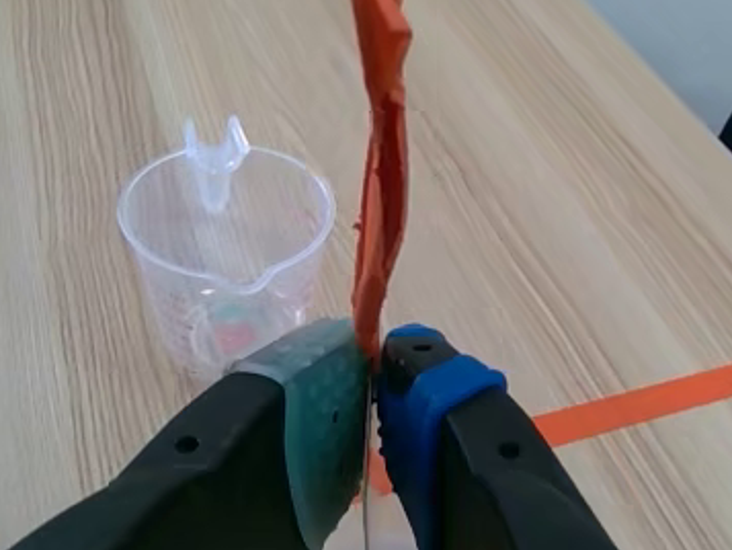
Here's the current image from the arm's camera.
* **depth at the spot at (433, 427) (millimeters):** 97
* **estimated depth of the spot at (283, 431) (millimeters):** 100
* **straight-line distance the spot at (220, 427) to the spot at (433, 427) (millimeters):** 25
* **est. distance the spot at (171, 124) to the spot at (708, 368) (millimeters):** 368
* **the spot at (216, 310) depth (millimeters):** 352
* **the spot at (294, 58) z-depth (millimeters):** 613
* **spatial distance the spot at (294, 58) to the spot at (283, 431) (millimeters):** 545
